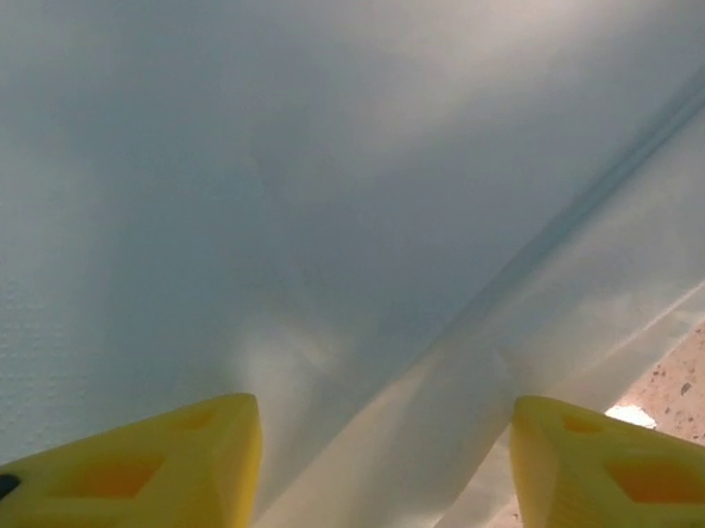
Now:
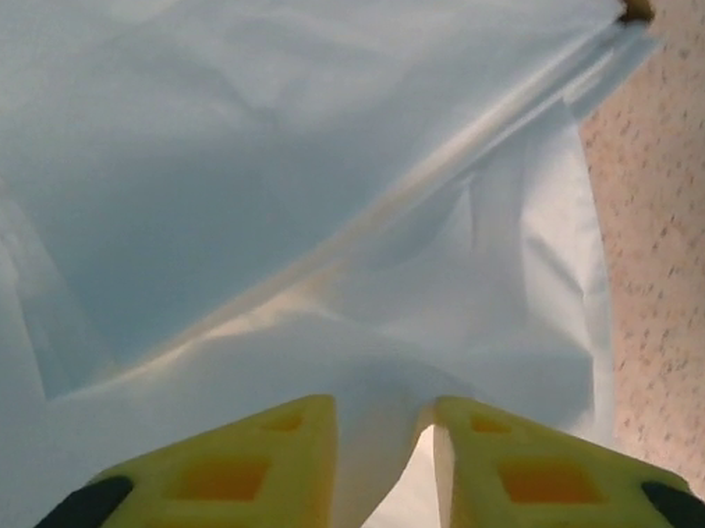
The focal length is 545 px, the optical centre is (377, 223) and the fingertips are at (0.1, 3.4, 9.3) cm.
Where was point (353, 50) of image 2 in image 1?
[371, 55]
